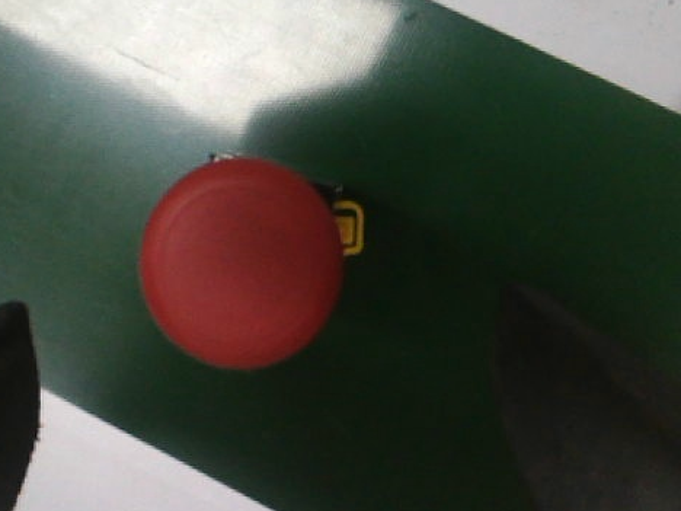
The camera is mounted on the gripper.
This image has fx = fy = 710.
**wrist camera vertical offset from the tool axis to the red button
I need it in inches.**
up: 0.4in

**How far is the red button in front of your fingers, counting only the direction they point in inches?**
0.5in

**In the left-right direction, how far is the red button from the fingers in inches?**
left: 0.2in

